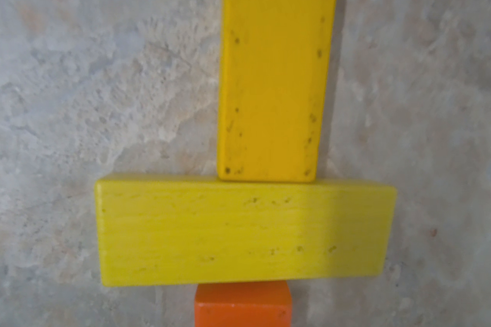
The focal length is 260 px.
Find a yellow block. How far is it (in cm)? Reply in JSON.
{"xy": [276, 67], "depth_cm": 7.2}
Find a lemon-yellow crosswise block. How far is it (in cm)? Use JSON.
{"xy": [244, 231], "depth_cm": 7.7}
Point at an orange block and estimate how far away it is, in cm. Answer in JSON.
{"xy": [242, 325], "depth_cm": 7.9}
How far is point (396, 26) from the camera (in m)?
0.090
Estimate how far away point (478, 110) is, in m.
0.103
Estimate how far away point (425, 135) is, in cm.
10.1
